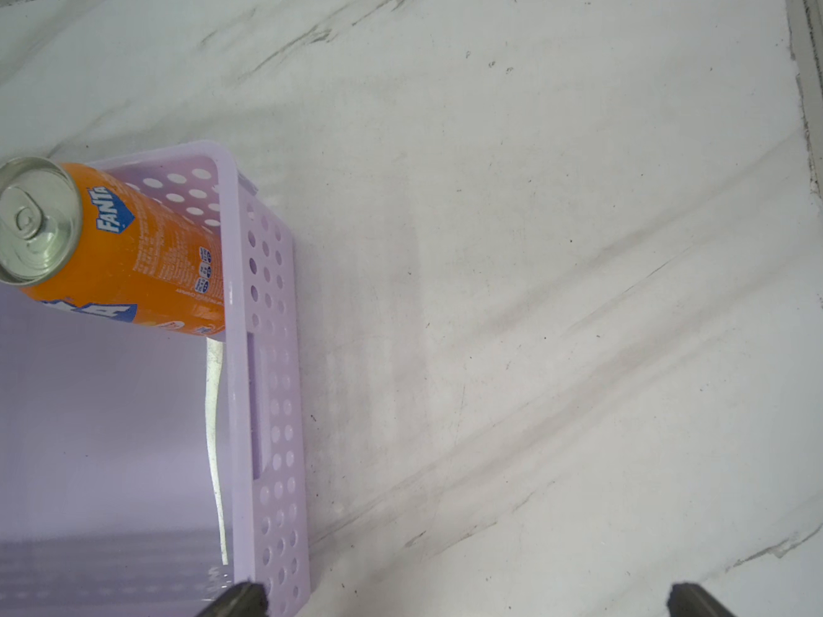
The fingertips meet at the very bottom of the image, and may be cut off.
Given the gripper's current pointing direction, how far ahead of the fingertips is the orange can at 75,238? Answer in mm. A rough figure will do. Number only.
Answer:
120
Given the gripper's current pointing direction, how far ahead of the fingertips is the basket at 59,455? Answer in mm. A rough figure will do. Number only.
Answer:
177
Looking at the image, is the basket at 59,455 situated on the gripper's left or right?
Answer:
left
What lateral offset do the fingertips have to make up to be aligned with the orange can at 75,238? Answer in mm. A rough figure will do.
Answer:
left 171
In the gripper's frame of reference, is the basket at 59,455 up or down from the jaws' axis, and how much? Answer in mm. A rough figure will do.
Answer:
down 98
